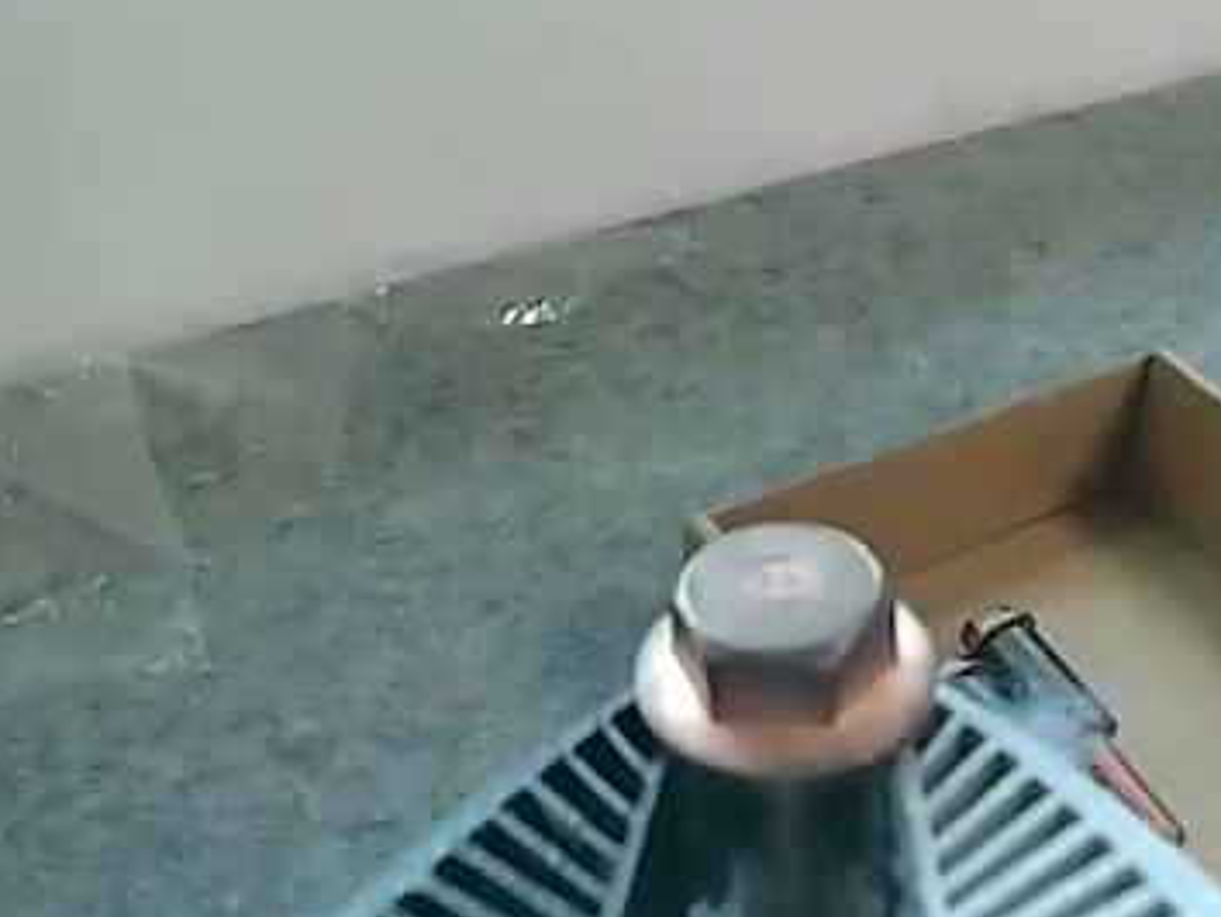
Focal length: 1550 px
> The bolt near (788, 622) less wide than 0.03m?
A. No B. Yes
B
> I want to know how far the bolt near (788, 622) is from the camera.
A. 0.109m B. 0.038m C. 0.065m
A
